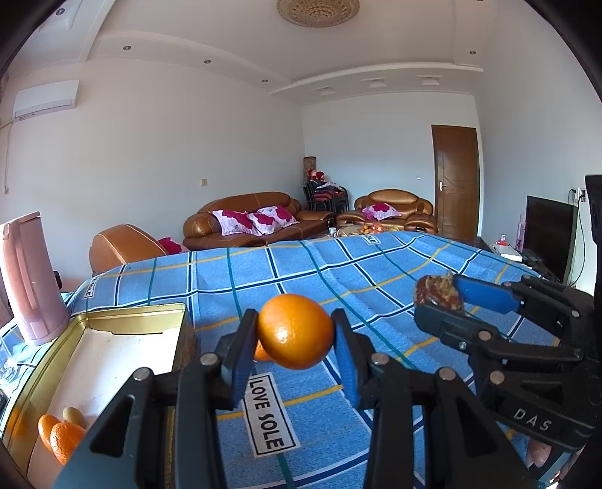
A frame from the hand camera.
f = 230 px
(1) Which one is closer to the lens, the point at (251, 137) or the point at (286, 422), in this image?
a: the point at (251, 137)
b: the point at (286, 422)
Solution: b
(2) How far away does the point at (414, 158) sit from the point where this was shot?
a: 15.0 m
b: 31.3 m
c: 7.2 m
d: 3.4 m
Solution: d
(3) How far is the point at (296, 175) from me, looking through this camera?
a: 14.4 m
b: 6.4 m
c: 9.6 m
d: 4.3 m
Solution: d
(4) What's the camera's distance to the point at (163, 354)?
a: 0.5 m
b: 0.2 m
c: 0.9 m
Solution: b
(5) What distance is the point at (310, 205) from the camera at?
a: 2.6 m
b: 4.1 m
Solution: b
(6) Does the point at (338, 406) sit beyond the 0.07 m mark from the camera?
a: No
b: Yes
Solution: b
